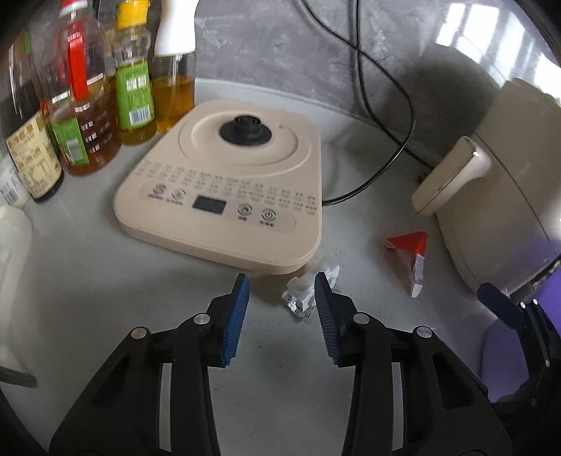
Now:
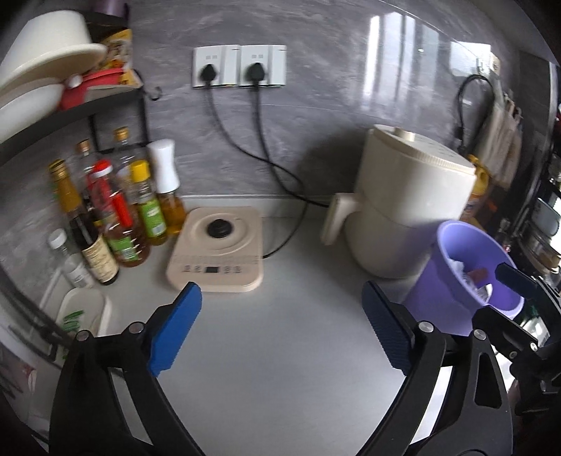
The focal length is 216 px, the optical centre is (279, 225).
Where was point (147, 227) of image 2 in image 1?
[121, 110]
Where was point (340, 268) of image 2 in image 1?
[431, 259]
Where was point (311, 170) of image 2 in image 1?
[411, 96]
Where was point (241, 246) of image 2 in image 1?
[283, 168]
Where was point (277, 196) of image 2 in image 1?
[349, 114]
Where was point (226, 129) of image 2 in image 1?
out of view
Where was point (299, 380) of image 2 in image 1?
out of view
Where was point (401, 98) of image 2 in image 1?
out of view
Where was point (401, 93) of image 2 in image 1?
out of view
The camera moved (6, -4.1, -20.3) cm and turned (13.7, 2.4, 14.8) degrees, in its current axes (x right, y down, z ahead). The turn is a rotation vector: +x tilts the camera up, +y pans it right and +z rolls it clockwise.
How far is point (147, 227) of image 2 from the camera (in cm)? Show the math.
In image 1: (121, 110)
Lens distortion: too large to triangulate
Depth ≈ 38.5 cm
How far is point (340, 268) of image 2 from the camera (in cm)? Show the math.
In image 1: (431, 259)
Lens distortion: too large to triangulate
Depth ≈ 40.4 cm
